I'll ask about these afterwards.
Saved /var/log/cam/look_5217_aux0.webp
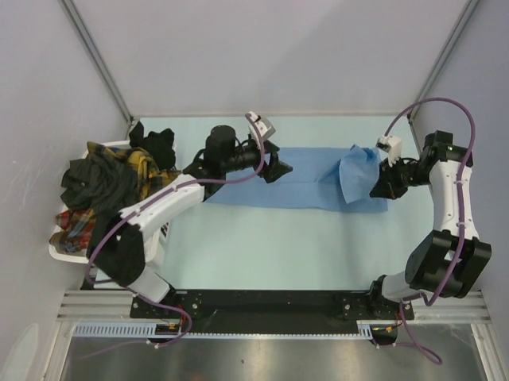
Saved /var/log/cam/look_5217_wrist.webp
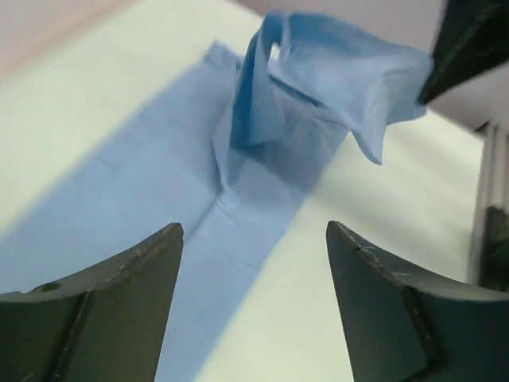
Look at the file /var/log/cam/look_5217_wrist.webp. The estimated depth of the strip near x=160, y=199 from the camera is 37 cm.
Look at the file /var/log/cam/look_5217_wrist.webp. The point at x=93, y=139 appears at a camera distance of 40 cm.
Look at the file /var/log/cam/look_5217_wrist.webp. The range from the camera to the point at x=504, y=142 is 60 cm.
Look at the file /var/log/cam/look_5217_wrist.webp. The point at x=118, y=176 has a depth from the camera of 37 cm.
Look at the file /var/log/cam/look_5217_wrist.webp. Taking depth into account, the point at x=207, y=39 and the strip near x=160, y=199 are 33 cm apart.
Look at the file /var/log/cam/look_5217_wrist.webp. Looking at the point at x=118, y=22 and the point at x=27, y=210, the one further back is the point at x=118, y=22.
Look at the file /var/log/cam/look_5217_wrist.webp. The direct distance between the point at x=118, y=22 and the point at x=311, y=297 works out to 53 cm.
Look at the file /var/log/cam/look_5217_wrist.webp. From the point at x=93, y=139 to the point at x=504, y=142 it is 74 cm.
